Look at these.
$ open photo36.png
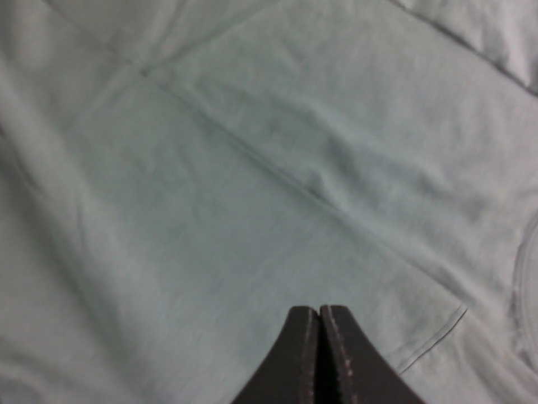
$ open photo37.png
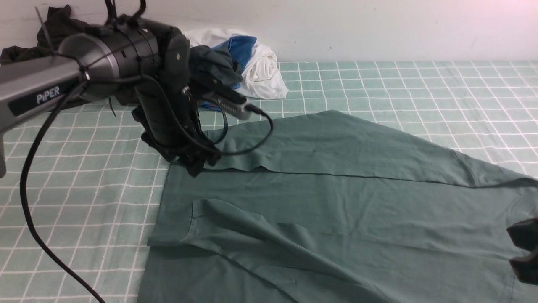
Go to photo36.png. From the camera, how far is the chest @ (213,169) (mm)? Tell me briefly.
Looks like 307 millimeters.

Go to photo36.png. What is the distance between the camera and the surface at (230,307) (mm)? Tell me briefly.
Somewhere near 289 millimeters.

